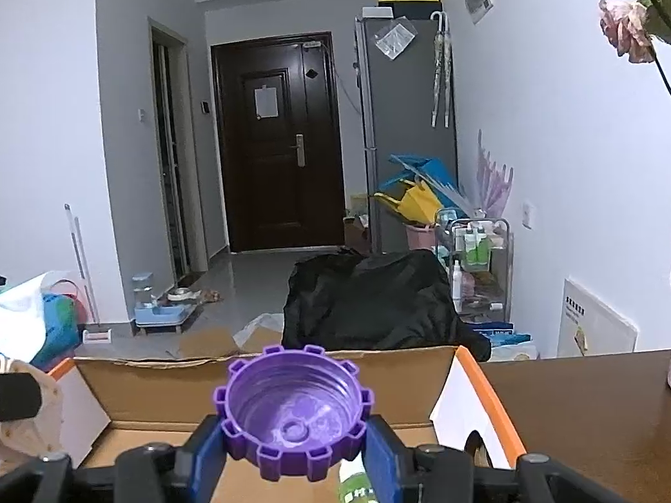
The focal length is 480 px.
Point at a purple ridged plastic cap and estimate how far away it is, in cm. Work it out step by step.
Pixel: (294, 411)
Endpoints: (218, 413), (369, 413)
Apparent span = 369 - 218 = 151 px
Actual span: about 4.5 cm
Distance = focal length * actual span / apparent span = 480 * 4.5 / 151 = 14.3 cm
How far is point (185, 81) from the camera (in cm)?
365.6
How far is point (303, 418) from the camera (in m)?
0.154
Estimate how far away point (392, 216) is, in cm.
279.5
